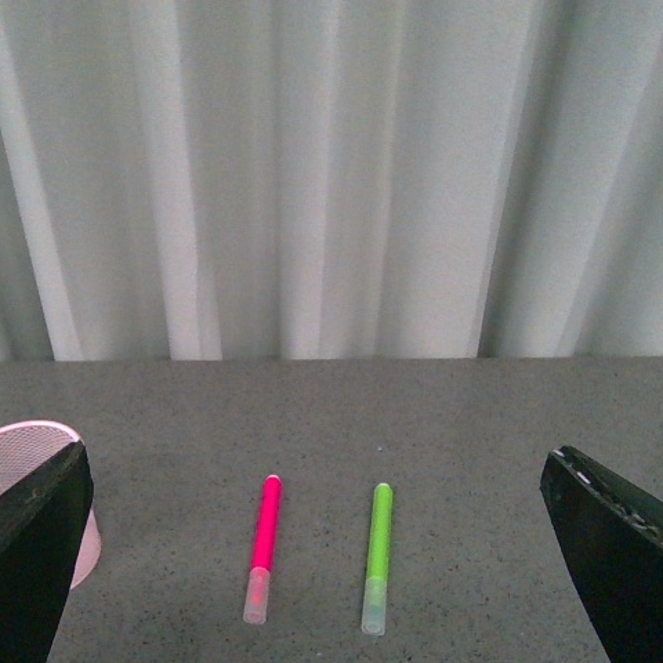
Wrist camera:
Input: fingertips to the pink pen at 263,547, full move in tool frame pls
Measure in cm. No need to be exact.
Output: Left 1cm, down 28cm, forward 21cm.
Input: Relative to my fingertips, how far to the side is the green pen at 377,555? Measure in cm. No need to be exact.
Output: Right 8cm.
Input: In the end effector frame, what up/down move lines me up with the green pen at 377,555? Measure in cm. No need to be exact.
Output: Down 28cm.
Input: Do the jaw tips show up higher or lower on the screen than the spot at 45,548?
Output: Higher.
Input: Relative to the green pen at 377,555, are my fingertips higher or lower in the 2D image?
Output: Higher.
